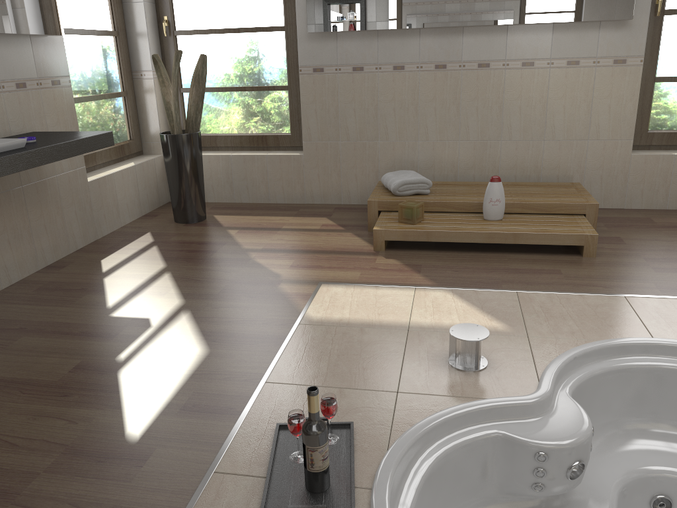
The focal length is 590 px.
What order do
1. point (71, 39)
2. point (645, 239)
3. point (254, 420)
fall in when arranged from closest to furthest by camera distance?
point (254, 420) → point (645, 239) → point (71, 39)

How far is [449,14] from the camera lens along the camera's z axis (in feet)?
13.3

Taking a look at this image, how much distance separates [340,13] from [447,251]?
6.34ft

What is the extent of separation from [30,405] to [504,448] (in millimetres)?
1653

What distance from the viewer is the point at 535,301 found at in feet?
9.16

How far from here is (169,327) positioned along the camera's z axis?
104 inches

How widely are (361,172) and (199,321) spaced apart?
89.7 inches

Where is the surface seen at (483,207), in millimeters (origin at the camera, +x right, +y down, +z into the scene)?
(897, -288, 3625)

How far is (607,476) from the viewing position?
2212 millimetres

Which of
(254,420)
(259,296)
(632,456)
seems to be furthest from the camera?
(259,296)

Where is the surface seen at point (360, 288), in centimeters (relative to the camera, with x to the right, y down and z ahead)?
(11, 18, 303)

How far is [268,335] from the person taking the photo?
254 cm

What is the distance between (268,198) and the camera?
4.82 m

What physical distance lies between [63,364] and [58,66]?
6.77 feet

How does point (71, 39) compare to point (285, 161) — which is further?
point (285, 161)

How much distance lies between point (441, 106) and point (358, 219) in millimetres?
1046

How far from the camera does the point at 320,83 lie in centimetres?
445

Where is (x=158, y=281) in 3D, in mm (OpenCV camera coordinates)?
(-986, 150, 3208)

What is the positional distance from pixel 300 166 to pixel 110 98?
4.96 ft

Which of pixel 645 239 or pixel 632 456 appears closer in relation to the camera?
pixel 632 456

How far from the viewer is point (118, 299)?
2.98 m

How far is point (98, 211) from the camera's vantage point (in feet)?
13.1
